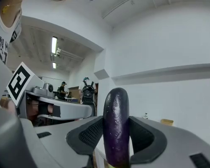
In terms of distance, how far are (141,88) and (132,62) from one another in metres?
0.497

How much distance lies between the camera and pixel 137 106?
0.970 meters

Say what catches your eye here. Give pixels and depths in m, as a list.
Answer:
- eggplant (116, 125): 0.085 m

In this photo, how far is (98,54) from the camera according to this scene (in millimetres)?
1645

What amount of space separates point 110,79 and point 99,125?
1291mm

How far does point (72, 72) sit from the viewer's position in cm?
511.1

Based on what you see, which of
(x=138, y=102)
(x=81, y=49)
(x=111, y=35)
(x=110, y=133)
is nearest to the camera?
(x=110, y=133)

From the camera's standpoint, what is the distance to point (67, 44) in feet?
8.649

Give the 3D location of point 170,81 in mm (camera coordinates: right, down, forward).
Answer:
(932, -45, 622)

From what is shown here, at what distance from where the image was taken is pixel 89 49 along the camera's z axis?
9.787 feet

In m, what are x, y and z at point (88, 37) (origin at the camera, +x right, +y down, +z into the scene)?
(-0.404, -1.014, 1.213)

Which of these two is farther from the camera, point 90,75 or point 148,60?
point 90,75

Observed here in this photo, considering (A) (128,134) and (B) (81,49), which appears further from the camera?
(B) (81,49)

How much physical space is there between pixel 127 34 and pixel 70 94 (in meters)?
5.573

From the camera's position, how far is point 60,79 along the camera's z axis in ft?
18.069

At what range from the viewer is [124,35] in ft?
4.146

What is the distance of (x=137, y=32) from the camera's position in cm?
99.8

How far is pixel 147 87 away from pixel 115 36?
161.4 centimetres
